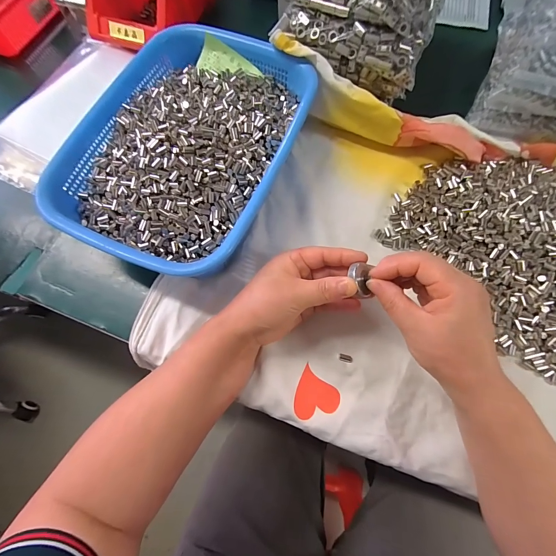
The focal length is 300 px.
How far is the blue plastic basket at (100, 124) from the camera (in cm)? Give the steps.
Endpoints: (236, 33), (119, 258)
Real size ≈ 28.3 cm
Size in pixels = √((236 - 119)² + (258 - 33)²) = 254 px
Distance = focal length · real size / size in pixels = 300 · 28.3 / 254 = 33.4 cm
